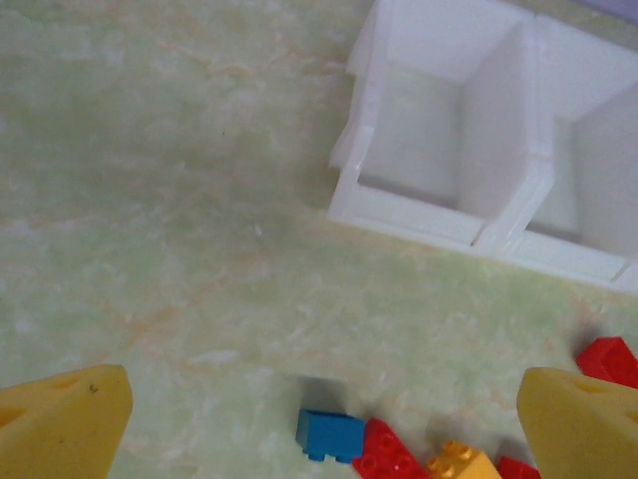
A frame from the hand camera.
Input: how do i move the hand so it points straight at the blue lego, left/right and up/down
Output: 0.3 centimeters right, 12.8 centimeters down
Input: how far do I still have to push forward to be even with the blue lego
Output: 6.7 centimeters
